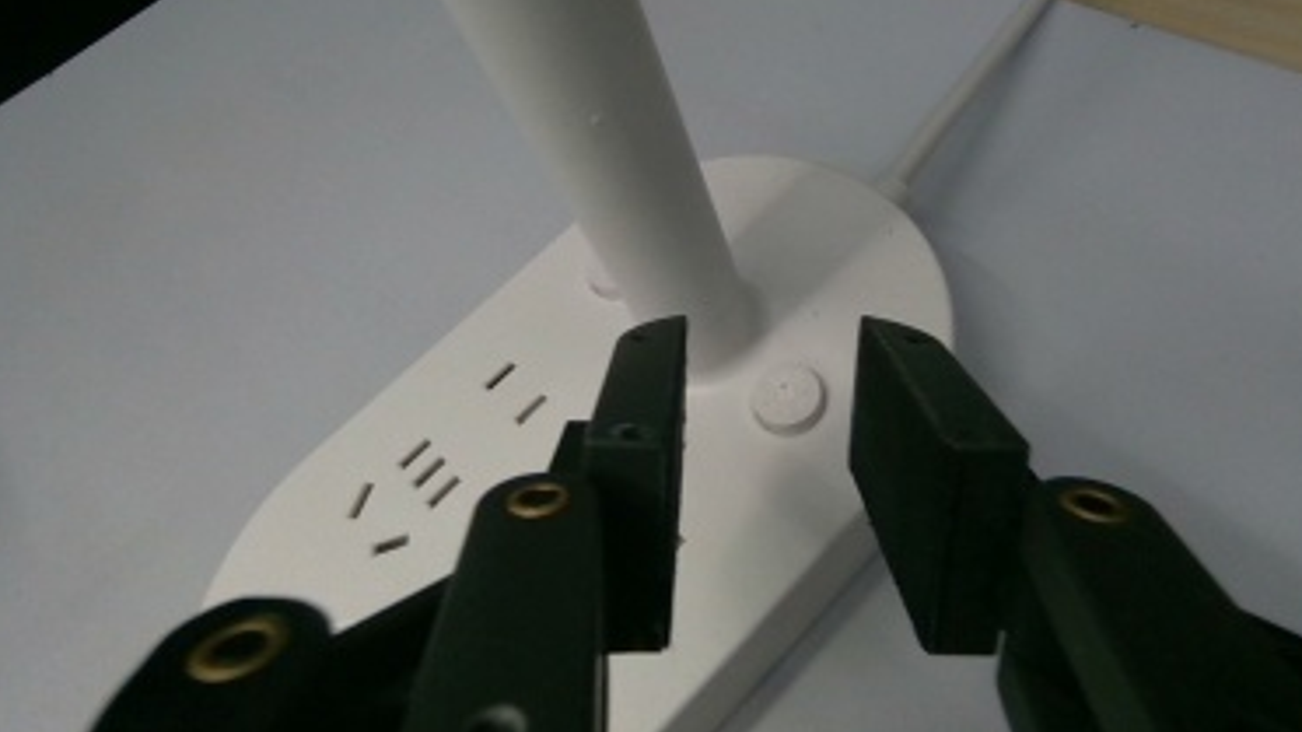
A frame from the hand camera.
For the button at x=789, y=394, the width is 1.3 cm.
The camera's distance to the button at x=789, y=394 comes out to 14.4 cm.
